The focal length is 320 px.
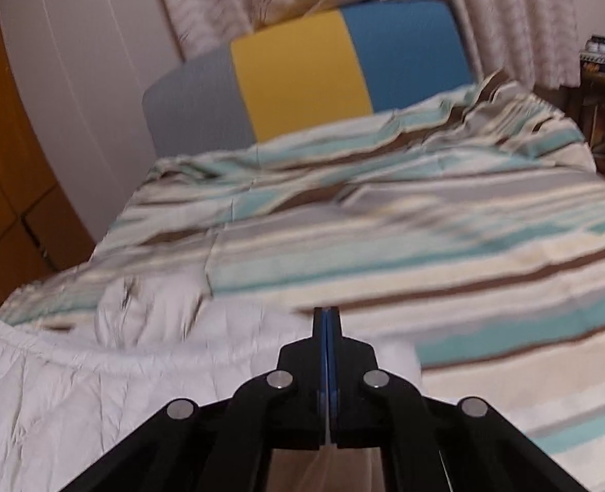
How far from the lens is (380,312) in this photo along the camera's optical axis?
0.310 m

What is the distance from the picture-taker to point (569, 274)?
0.792 ft

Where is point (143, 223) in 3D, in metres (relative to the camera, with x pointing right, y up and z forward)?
(-0.394, 0.052, 0.716)

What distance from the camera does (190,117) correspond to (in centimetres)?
99.0

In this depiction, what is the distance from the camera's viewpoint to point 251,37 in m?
0.912

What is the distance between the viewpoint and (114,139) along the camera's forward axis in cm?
134.5

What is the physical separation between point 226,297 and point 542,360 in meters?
0.357

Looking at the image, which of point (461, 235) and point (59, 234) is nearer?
point (461, 235)

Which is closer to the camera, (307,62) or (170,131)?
(307,62)

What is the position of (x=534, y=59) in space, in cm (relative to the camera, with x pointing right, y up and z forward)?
(93.1, 75.8, 86.0)

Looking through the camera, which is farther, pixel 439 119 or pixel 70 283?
pixel 439 119

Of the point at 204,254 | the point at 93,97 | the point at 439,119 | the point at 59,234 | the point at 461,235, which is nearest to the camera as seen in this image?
the point at 461,235

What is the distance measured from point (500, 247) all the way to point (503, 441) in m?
0.317

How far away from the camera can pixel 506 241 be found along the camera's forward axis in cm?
30.6

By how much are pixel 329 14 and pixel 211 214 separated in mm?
791

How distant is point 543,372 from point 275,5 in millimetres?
1222

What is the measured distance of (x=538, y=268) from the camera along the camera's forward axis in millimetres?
267

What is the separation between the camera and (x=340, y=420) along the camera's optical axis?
0.218ft

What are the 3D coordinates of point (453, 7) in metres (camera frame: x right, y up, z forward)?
(0.520, 0.842, 0.791)

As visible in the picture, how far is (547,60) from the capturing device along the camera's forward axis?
2.717 ft

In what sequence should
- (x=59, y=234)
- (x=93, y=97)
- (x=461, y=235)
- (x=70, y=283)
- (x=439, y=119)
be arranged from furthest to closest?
(x=59, y=234), (x=93, y=97), (x=439, y=119), (x=70, y=283), (x=461, y=235)

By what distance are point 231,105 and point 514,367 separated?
102.9cm

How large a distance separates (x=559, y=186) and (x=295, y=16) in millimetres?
1020
